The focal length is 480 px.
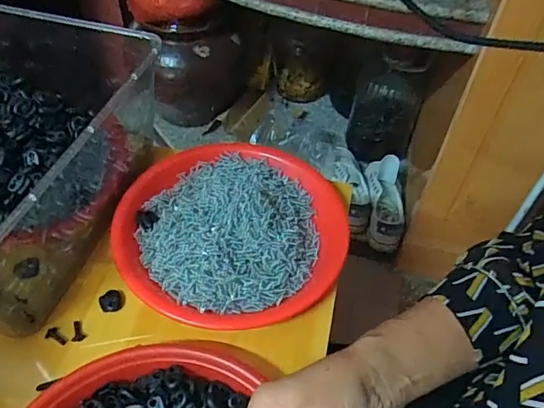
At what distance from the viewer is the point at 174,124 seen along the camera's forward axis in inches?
50.87

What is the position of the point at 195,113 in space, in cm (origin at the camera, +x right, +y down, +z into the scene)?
(-20.7, -24.5, 130.3)

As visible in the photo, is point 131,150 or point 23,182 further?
point 131,150

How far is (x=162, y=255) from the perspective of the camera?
1.493 ft

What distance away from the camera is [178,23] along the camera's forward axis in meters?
1.100

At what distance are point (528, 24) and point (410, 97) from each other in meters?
0.493

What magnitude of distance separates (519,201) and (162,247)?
2.331ft

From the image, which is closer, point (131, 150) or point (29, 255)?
point (29, 255)

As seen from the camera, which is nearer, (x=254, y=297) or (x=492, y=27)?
(x=254, y=297)

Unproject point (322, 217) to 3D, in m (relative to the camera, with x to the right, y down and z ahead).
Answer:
(0.055, 0.015, 0.520)

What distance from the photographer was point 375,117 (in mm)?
1190

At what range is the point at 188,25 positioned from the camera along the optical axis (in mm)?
1120

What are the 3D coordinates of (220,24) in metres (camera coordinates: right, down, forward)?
(-0.120, -0.421, 1.125)

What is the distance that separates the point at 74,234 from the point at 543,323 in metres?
0.383

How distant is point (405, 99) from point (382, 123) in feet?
0.285

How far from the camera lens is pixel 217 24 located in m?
1.121

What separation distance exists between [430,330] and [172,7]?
3.027 ft

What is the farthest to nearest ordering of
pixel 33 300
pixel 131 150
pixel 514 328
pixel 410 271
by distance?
pixel 410 271, pixel 131 150, pixel 33 300, pixel 514 328

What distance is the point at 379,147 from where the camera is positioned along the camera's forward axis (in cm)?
124.8

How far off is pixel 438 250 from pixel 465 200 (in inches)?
6.29

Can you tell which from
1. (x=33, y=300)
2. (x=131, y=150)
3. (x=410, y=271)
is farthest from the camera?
(x=410, y=271)

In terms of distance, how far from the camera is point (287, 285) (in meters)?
0.451

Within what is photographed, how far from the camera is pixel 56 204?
0.458 meters
